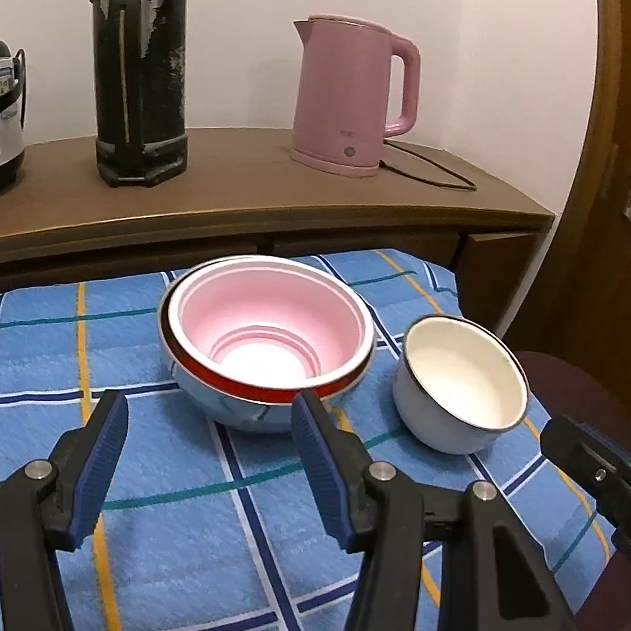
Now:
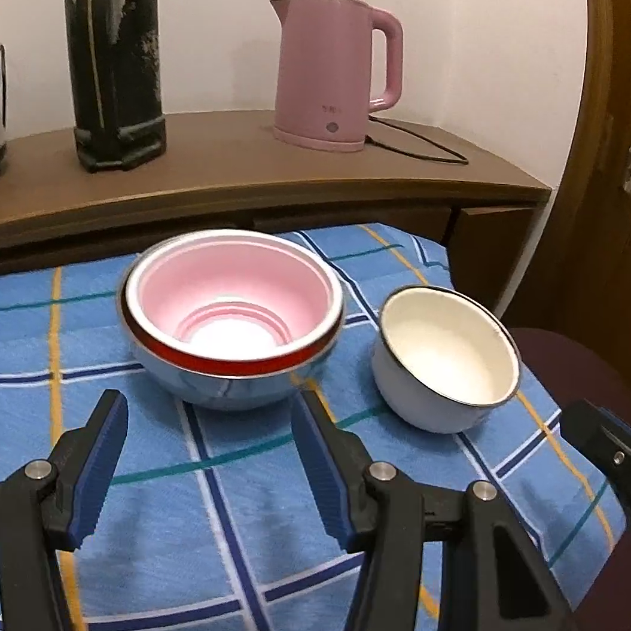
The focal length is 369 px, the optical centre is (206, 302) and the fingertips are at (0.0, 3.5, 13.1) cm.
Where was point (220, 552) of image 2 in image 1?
[255, 567]
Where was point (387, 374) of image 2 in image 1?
[407, 399]
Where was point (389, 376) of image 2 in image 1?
[409, 400]
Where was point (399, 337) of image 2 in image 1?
[418, 364]
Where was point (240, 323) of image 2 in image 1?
[269, 347]
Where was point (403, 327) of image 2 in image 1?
[422, 355]
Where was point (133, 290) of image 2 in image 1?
[174, 311]
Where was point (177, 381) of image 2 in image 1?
[215, 404]
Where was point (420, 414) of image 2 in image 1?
[436, 436]
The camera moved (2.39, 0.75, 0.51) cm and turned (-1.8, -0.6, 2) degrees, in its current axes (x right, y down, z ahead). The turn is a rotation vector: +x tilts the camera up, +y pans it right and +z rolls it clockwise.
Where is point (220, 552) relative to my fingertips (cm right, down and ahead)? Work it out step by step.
In image 1: (255, 567)
Lens distortion: too large to triangulate
Depth by eye ~ 14.5 cm
Right of the camera ~ 0.6 cm
Down from the camera ~ 11.8 cm
Offset = (right, down, depth) - fingertips = (0.6, 11.8, 14.5) - (0.0, 3.5, 13.1) = (0.6, 8.3, 1.4) cm
Between the fingers? no
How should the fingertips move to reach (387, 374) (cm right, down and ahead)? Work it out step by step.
In image 1: (407, 399)
Lens distortion: too large to triangulate
Depth by eye ~ 18.4 cm
Right of the camera ~ 10.0 cm
Down from the camera ~ 4.0 cm
Offset = (right, down, depth) - fingertips = (10.0, 4.0, 18.4) - (0.0, 3.5, 13.1) = (10.0, 0.5, 5.3) cm
Between the fingers? no
